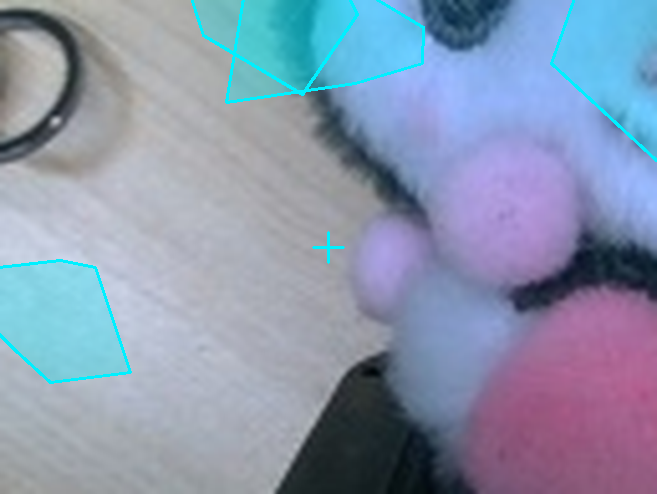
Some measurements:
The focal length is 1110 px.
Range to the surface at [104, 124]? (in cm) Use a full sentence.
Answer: From the lens, the surface at [104, 124] is about 21.1 cm away.
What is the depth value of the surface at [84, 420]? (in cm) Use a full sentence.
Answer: From where the picture was taken, the surface at [84, 420] is about 21.0 cm away.
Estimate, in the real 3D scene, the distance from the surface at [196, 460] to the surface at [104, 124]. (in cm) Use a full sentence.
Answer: The distance of the surface at [196, 460] from the surface at [104, 124] is about 6.1 cm.
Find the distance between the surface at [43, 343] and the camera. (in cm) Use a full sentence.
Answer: Along the camera's viewing axis, the surface at [43, 343] is 21.3 cm out.
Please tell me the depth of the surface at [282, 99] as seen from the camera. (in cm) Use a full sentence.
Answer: From where the picture was taken, the surface at [282, 99] is about 20.1 cm away.
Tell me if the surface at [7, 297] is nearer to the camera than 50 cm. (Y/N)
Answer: Y
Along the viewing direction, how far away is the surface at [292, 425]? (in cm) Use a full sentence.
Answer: From where the picture was taken, the surface at [292, 425] is about 20.0 cm away.
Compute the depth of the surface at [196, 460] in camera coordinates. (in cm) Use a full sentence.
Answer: The camera sees the surface at [196, 460] at a depth of 20.4 cm.
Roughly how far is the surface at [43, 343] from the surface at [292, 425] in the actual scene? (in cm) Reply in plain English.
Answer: Straight-line distance, the surface at [43, 343] to the surface at [292, 425]: 4.7 cm.
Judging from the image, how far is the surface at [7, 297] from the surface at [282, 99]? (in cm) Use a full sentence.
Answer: The distance separating the surface at [7, 297] and the surface at [282, 99] is roughly 6.1 cm.
